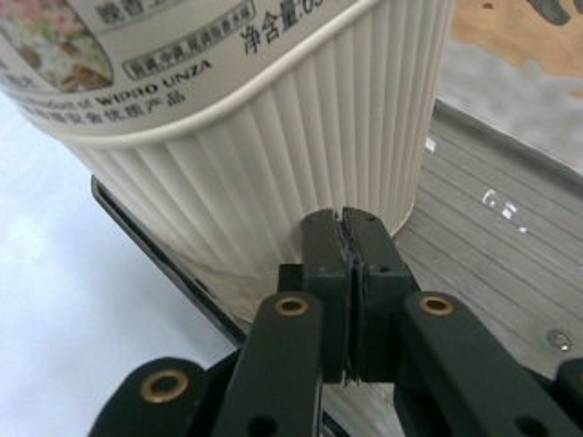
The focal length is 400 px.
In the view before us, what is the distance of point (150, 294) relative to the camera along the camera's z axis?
0.580 feet

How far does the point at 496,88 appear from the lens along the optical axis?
0.572 ft

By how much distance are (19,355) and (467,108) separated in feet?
0.773

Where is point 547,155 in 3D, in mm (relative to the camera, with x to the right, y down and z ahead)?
(118, -29, 177)

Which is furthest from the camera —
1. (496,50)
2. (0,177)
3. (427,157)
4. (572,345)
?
(0,177)

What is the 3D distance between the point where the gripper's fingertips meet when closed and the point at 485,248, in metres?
0.085

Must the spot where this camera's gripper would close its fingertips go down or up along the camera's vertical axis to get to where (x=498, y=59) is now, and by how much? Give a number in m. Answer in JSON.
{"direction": "up", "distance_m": 0.074}

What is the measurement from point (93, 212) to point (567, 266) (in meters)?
0.218

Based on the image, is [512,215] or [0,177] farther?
[0,177]

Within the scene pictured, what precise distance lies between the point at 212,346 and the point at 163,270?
43 mm

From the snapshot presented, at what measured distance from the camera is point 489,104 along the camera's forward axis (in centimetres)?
18.4

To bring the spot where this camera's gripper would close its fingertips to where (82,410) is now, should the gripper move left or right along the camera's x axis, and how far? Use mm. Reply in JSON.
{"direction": "left", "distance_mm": 94}

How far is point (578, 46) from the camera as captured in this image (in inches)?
5.39

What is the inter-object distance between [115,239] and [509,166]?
189mm

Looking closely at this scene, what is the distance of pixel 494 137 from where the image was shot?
0.187m

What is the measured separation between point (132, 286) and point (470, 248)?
0.489 feet

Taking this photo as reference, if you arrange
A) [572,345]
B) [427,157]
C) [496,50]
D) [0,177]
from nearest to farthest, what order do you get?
1. [572,345]
2. [496,50]
3. [427,157]
4. [0,177]

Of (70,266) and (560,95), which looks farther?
(70,266)

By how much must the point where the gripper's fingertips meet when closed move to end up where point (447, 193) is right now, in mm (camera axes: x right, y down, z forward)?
(58, -18, 65)

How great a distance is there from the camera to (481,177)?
179 millimetres

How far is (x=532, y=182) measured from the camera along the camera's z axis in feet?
0.567

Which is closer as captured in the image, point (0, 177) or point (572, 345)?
point (572, 345)

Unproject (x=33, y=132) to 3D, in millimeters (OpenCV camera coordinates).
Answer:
(-154, -52, 240)

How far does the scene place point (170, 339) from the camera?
0.543ft

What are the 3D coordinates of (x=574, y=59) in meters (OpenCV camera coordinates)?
(0.104, -0.058, 0.141)

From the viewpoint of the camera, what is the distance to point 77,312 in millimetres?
178

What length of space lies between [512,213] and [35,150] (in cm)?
25.5
